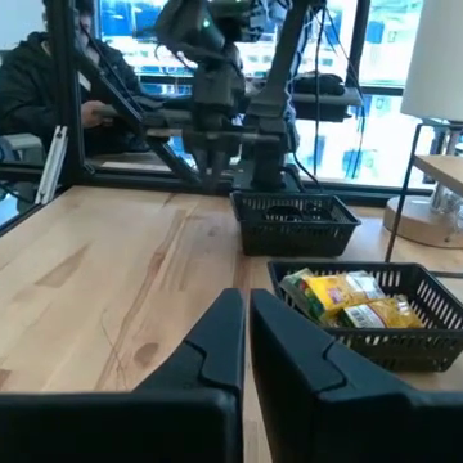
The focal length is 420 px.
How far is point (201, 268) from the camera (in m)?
0.501
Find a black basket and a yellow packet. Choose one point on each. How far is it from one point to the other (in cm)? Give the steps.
Black basket: pixel (297, 224), depth ≈ 50.8 cm
Yellow packet: pixel (351, 288), depth ≈ 37.0 cm
Offset across the image ≈ 6.2 cm
Depth offset = 50.8 − 37.0 = 13.8 cm
Straight-line distance = √(offset across the image² + depth offset²) = √(6.2² + 13.8²) = 15.1 cm
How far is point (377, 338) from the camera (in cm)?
32.4
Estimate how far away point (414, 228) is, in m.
0.598
